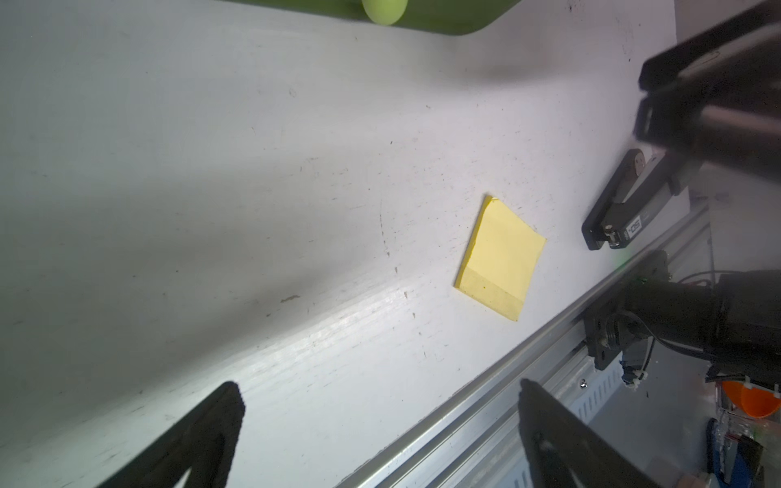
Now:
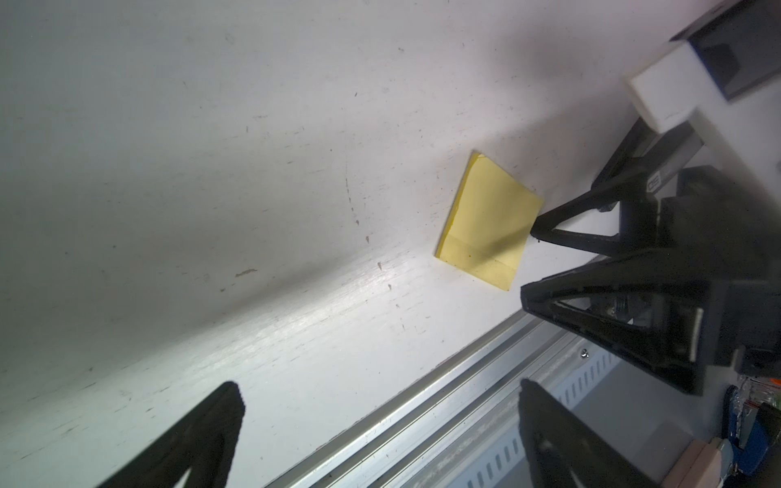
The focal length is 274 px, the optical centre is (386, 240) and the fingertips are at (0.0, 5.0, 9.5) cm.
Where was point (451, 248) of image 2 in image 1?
[468, 279]
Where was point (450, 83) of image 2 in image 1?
[466, 136]
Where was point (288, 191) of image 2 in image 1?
[331, 224]
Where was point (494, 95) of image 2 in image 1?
[501, 147]
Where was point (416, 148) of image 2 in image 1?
[439, 189]
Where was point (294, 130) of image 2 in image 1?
[340, 171]
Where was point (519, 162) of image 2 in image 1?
[523, 204]
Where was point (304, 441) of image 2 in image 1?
[331, 471]
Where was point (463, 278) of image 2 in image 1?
[477, 308]
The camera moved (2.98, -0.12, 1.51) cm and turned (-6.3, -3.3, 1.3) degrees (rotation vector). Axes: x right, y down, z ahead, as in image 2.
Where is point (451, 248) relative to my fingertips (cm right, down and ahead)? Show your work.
Same point in image 1: (468, 279)
Lens distortion: small
Without the rotation = (468, 279) rotated by (6.3, 3.3, -1.3) degrees = (485, 247)
Parallax in x = 485 - 451 = 34 px
Pixels from centre = 485 - 386 = 99 px
Depth = (focal length * move right - pixels from centre * move ahead) / parallax = (274 * 2.98 - 99 * 1.51) / 34 = (816.52 - 149.49) / 34 = 667.03 / 34 = 19.6 cm
Right of the camera = (x - centre x) * depth / focal length = (451 - 386) * 19.6 / 274 = 4.6 cm
Down from the camera = (y - centre y) * depth / focal length = (248 - 240) * 19.6 / 274 = 0.6 cm
From the fingertips = (right, down, depth) - fingertips = (4.6, 0.6, 19.6) - (0.0, 5.0, 9.5) = (4.6, -4.4, 10.1) cm
Between the fingers? no
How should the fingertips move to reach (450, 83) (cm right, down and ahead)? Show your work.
Same point in image 1: (466, 136)
Lens distortion: small
Without the rotation = (466, 136) rotated by (6.3, 3.3, -1.3) degrees = (485, 95)
Parallax in x = 485 - 450 = 35 px
Pixels from centre = 485 - 386 = 99 px
Depth = (focal length * move right - pixels from centre * move ahead) / parallax = (274 * 2.98 - 99 * 1.51) / 35 = (816.52 - 149.49) / 35 = 667.03 / 35 = 19.1 cm
Right of the camera ≈ 4.4 cm
Down from the camera ≈ -10.3 cm
From the fingertips = (right, down, depth) - fingertips = (4.4, -10.3, 19.1) - (0.0, 5.0, 9.5) = (4.4, -15.3, 9.6) cm
Between the fingers? no
